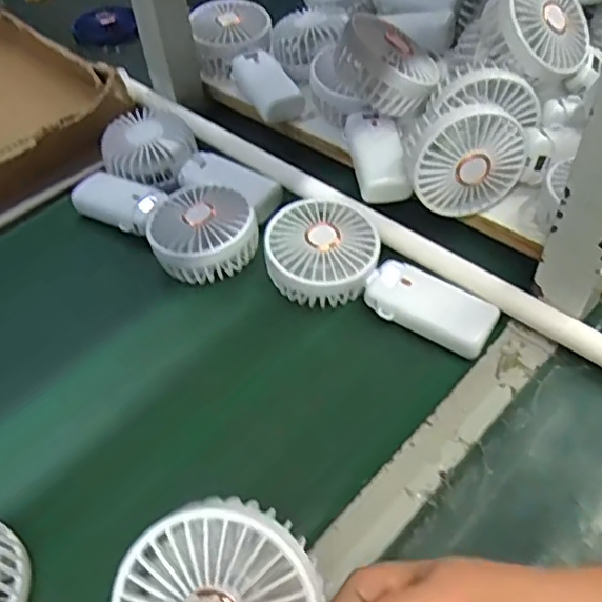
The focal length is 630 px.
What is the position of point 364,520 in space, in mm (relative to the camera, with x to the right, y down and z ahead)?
(38, 132, 380)

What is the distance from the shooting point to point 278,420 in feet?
1.83

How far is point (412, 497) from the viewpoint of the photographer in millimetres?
387

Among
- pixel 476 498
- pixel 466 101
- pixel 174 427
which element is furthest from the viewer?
pixel 174 427

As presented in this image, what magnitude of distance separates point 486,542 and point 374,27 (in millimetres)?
387

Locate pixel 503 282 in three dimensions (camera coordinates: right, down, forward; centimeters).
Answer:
(14.9, -1.4, 46.3)

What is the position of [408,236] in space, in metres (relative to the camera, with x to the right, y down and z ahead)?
(0.086, -0.052, 0.503)

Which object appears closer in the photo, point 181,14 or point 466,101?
point 466,101

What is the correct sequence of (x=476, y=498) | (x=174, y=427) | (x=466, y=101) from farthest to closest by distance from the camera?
(x=174, y=427) > (x=466, y=101) > (x=476, y=498)

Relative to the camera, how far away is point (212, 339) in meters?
0.56

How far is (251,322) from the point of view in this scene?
0.55m

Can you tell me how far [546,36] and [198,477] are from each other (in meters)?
0.46

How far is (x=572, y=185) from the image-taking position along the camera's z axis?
379 millimetres

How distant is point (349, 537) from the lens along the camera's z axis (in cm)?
37.4

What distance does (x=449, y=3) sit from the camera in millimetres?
613

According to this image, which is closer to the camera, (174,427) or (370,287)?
(370,287)

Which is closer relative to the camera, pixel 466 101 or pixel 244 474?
pixel 466 101

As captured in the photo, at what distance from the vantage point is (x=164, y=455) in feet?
1.80

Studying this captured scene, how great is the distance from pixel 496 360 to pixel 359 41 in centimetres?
26.3

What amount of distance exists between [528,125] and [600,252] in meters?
0.17

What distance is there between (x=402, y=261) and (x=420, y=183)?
0.06m

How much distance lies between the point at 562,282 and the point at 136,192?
0.35 m

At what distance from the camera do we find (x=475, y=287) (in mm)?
476
